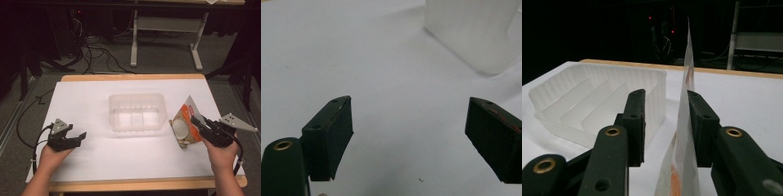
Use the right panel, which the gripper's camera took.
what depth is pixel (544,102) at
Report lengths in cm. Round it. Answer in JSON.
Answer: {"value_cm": 34}
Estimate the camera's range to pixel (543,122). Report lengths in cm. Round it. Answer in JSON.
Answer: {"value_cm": 31}
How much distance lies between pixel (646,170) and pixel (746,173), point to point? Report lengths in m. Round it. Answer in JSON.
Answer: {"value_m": 0.22}
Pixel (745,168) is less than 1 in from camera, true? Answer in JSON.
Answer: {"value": false}
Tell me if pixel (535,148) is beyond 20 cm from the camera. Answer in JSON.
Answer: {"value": true}
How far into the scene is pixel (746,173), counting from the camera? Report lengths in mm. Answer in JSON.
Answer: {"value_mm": 50}
